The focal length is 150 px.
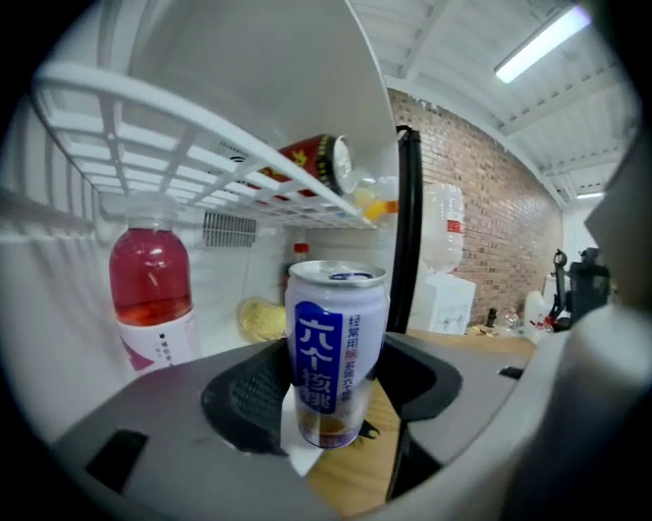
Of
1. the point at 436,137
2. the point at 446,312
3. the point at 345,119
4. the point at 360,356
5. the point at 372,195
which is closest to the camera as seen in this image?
the point at 360,356

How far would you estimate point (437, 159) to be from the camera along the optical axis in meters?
1.00

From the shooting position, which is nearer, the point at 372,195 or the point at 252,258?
the point at 372,195

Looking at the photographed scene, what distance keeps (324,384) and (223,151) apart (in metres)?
0.31

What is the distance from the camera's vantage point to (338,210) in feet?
0.53

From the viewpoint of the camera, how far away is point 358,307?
70 millimetres

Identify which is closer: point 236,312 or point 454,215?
point 236,312

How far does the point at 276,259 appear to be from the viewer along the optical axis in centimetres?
30.8

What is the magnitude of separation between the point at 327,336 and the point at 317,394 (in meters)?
0.05

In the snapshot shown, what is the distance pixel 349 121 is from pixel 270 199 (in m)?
0.24

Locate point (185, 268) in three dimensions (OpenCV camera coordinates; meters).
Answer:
(-0.117, 0.007, 0.100)

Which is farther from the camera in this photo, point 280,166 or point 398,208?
point 398,208

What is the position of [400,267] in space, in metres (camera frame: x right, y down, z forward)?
(0.146, 0.015, 0.291)

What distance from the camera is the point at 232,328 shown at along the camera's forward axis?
22.9cm

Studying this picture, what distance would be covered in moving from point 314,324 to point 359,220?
170mm

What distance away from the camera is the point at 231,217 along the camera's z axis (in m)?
0.22

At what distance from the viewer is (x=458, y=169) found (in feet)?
3.33

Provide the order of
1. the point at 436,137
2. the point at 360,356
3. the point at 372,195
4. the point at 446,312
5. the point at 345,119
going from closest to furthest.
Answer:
1. the point at 360,356
2. the point at 372,195
3. the point at 345,119
4. the point at 446,312
5. the point at 436,137

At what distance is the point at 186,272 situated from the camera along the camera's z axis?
0.333 feet

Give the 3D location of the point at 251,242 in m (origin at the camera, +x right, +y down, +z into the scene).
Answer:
(-0.137, -0.031, 0.256)

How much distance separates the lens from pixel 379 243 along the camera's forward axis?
0.959 ft

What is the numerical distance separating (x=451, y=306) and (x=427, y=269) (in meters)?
0.45

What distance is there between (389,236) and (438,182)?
122.3cm
